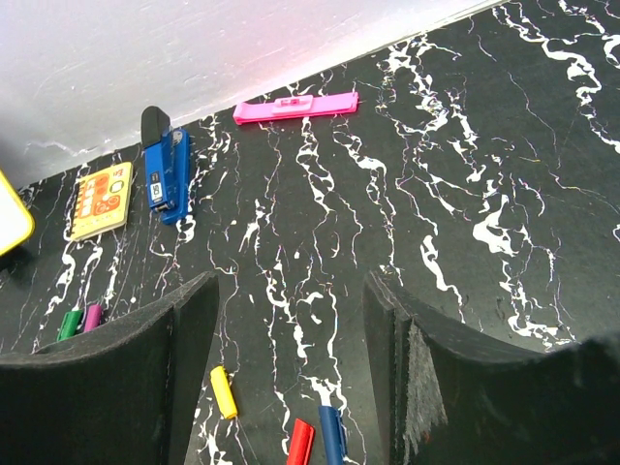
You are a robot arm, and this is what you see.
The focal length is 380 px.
If a finger tracing straight across the picture must touch the blue cap seen at [334, 440] before the yellow pen cap seen at [220, 385], does it start from the right or left?
Answer:
Right.
If I drag the blue cap seen at [334, 440] straight away from the yellow pen cap seen at [220, 385], which way does it move in the image, right or left?
Answer:
Right.
